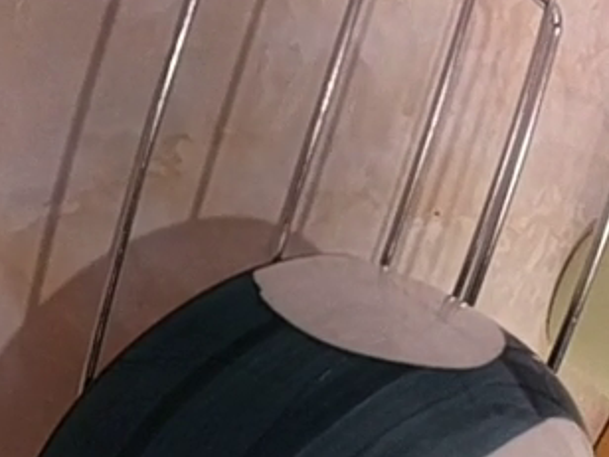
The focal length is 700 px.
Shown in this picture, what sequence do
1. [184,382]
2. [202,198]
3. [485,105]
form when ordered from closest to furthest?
1. [184,382]
2. [202,198]
3. [485,105]

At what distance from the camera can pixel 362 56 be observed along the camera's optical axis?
155 mm

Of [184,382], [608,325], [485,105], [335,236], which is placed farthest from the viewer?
[608,325]

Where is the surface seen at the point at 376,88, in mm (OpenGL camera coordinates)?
(17, 33, -161)

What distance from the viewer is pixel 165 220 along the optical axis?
13.1cm

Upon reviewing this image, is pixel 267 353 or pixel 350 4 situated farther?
pixel 350 4

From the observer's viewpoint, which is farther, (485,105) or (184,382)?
(485,105)

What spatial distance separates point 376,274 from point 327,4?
0.206 ft

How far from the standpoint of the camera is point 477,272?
22.1cm

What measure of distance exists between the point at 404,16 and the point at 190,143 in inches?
2.52

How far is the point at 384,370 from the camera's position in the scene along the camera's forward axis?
0.089 meters

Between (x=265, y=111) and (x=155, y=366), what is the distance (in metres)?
0.066

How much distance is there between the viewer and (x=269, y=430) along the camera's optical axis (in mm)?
82

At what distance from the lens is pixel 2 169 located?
10.5 cm

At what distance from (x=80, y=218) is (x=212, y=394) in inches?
1.91

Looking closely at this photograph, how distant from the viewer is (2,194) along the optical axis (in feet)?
0.350

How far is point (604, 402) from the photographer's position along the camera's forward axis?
395mm

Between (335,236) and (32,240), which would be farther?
(335,236)

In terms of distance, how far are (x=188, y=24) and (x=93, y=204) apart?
0.036m

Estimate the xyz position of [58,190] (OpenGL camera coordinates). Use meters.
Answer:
(-0.042, 0.007, -0.114)

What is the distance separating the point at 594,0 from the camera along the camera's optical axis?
22.6 cm

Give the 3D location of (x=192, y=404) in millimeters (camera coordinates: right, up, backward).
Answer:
(-14, -22, -85)

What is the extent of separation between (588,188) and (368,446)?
0.221 m
